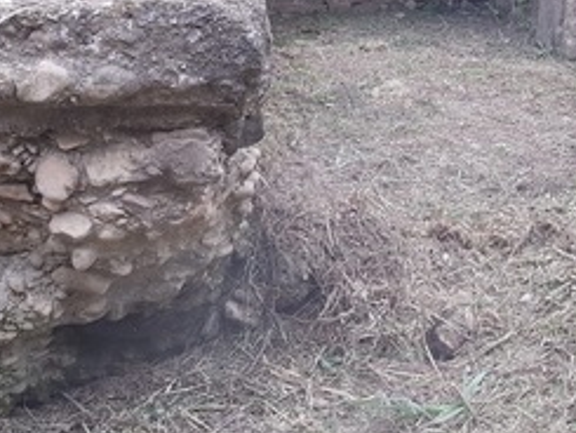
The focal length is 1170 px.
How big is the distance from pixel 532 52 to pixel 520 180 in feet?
7.84

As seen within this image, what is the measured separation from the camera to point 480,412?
407cm

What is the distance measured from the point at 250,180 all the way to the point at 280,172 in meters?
0.90

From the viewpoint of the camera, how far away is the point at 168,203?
3.99 m

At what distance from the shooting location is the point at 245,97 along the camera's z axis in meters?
3.94

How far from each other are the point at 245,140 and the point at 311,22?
457cm

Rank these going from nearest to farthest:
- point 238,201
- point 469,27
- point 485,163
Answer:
1. point 238,201
2. point 485,163
3. point 469,27

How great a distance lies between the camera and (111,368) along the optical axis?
4651 millimetres

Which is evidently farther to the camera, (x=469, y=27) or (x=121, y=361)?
(x=469, y=27)

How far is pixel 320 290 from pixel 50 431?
125cm

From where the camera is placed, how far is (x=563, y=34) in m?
7.62

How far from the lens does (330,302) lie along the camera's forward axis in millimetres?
4798

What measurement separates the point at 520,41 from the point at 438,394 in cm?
437

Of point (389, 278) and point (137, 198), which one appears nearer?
point (137, 198)

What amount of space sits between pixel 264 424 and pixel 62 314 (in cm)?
84

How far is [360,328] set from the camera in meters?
4.66

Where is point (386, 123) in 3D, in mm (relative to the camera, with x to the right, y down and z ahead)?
(526, -498, 6280)

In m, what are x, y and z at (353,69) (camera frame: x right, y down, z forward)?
(0.41, -0.91, 7.26)

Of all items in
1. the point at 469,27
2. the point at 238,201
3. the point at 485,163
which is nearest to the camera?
the point at 238,201

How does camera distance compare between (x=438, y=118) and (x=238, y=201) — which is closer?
(x=238, y=201)

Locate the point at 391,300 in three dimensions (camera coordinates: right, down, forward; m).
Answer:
(0.41, 0.34, 4.73)

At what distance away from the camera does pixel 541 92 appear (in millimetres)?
6872

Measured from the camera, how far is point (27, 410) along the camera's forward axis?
4447mm
